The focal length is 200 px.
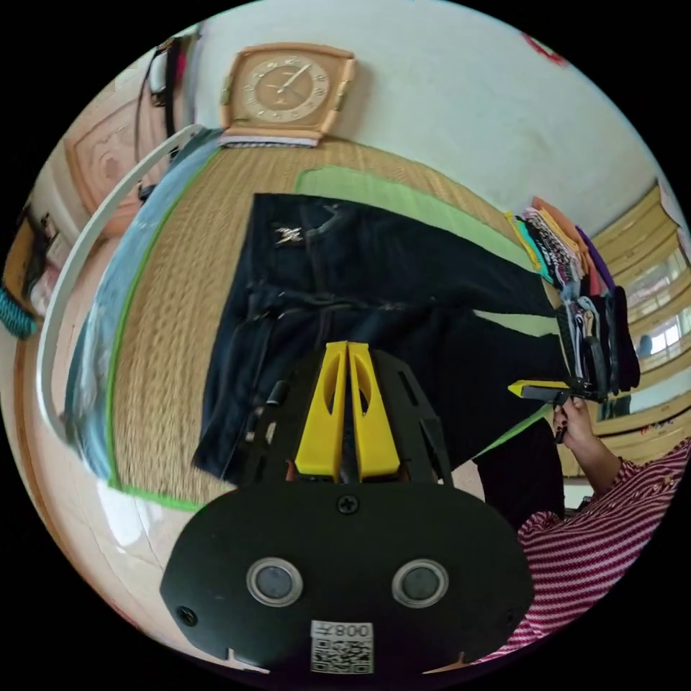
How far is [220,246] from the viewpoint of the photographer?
29.9 centimetres

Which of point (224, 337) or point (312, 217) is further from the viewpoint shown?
point (312, 217)

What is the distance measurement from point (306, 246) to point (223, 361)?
247mm

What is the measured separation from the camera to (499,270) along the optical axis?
568 millimetres

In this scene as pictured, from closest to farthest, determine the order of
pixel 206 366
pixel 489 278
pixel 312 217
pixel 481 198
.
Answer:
1. pixel 206 366
2. pixel 312 217
3. pixel 489 278
4. pixel 481 198

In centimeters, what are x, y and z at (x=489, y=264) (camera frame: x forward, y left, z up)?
(55.3, -47.4, 29.8)

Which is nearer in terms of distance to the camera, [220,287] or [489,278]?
[220,287]

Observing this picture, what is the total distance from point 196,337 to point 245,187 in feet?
1.258

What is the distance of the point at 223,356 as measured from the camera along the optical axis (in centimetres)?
25.2

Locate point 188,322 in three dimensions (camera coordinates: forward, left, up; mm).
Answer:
(252, 250, 46)

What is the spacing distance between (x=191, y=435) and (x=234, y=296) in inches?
8.50

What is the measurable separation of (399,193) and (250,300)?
558mm

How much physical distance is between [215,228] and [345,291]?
0.295 metres

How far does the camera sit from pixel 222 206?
0.319 metres

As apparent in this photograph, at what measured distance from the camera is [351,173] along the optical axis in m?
0.466

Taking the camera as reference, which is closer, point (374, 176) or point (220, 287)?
point (220, 287)

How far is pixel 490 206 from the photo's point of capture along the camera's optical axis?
30.67 inches

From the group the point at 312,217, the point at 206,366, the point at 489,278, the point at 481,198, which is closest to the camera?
the point at 206,366

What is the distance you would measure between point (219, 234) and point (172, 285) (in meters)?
0.133

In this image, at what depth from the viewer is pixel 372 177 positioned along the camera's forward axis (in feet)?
1.607

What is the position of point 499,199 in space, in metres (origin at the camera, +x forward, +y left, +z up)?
(0.751, -0.839, 0.859)

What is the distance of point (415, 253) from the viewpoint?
1.414ft

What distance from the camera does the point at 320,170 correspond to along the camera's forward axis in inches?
17.06
